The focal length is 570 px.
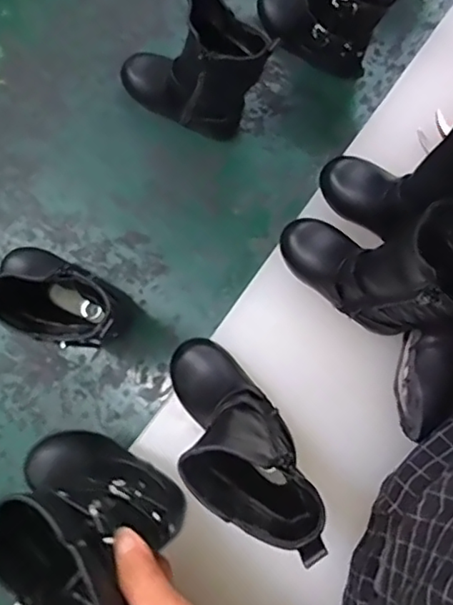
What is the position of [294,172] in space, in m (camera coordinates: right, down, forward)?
(0.074, -0.141, 0.605)

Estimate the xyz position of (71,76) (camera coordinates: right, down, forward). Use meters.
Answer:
(-0.172, -0.250, 0.618)

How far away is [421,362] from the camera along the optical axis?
0.468 meters

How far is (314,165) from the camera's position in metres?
0.604

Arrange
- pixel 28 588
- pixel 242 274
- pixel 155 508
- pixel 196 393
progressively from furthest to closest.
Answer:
pixel 242 274, pixel 196 393, pixel 155 508, pixel 28 588

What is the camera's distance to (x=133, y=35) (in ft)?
2.044

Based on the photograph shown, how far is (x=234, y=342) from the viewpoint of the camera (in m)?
0.532

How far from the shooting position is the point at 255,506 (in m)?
0.373

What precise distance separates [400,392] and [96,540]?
0.274 metres

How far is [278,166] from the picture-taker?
609mm

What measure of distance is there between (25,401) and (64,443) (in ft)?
0.391

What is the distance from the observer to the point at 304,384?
1.704ft

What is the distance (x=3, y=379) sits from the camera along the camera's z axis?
57.7 cm

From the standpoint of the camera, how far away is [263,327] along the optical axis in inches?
20.78

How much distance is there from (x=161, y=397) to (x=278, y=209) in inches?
8.86

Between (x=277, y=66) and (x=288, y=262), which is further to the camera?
(x=277, y=66)

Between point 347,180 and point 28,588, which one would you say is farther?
point 347,180

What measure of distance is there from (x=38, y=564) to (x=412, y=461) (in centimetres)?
25.6

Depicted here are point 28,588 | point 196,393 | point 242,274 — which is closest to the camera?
point 28,588

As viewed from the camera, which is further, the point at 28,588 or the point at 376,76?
the point at 376,76

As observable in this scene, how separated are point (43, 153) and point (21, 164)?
0.083 ft

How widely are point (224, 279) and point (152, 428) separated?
159 mm

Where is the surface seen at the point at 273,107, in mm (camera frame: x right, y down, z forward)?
(53, -219, 622)
